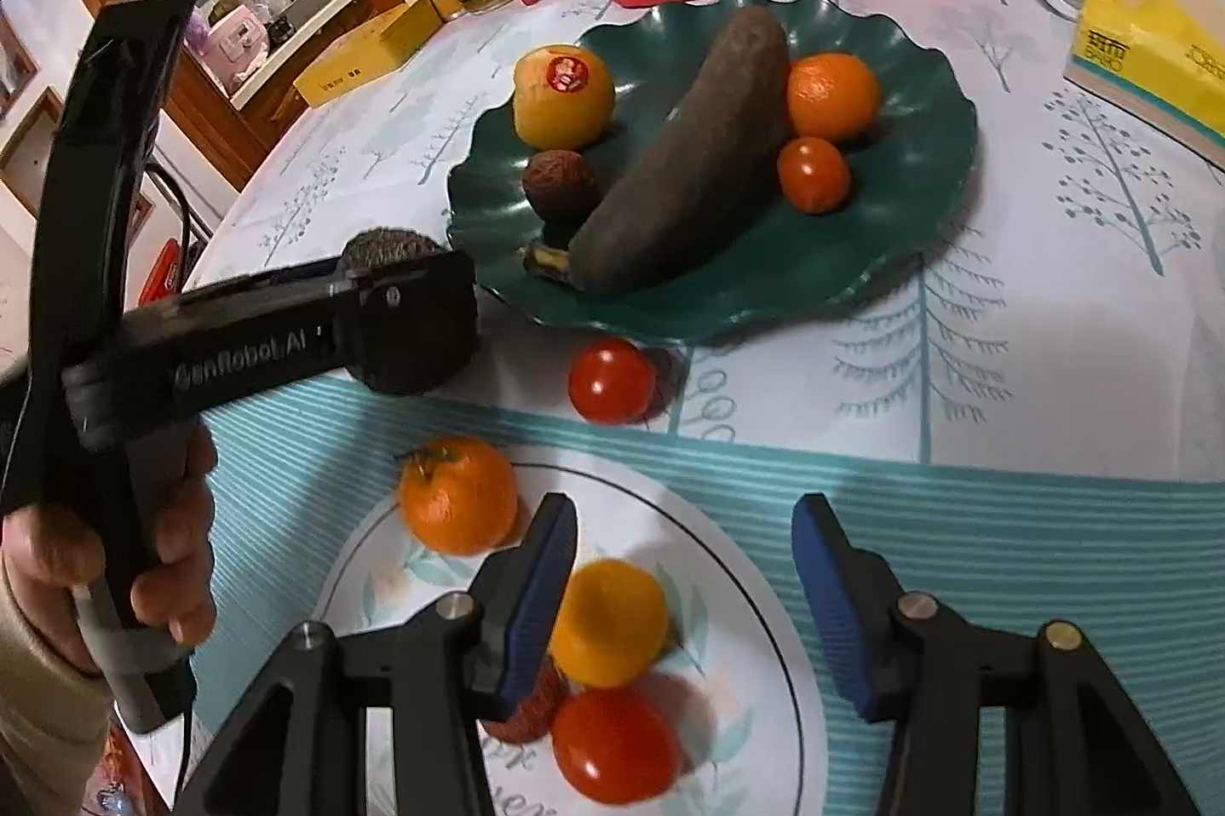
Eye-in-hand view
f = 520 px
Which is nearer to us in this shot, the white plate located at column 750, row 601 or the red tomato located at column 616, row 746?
The red tomato.
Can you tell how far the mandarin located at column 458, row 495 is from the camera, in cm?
~14.0 cm.
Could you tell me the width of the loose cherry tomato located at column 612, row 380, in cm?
~3.0 cm.
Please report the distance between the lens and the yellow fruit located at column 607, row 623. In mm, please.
~120 mm.
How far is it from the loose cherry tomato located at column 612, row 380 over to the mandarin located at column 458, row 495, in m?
~0.058 m.
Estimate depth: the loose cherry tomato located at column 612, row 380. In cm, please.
~15.6 cm.
